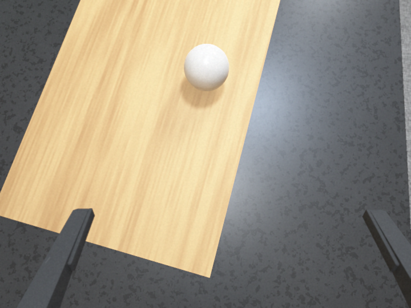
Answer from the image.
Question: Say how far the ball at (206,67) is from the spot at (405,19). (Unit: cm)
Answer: 131.5 centimeters

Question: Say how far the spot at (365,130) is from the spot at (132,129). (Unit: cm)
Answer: 22.6 centimeters

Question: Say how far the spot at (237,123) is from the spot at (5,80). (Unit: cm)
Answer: 24.3 centimeters

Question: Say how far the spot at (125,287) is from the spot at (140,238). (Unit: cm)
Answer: 4.3 centimeters

